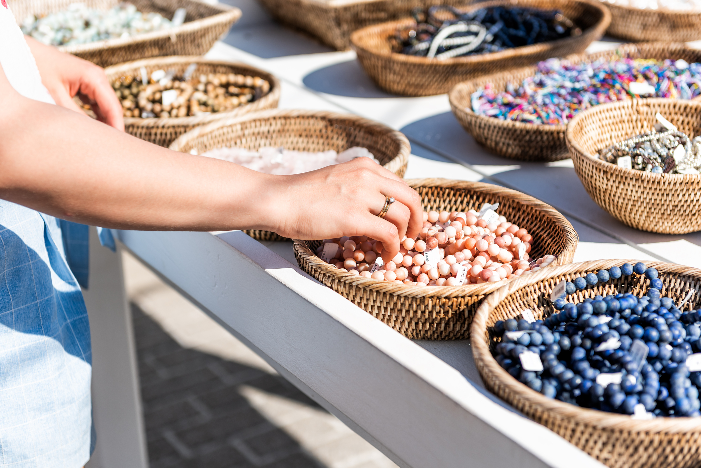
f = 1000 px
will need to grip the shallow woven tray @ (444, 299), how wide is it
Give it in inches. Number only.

9.4

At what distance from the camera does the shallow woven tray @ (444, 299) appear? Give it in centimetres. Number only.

102.8

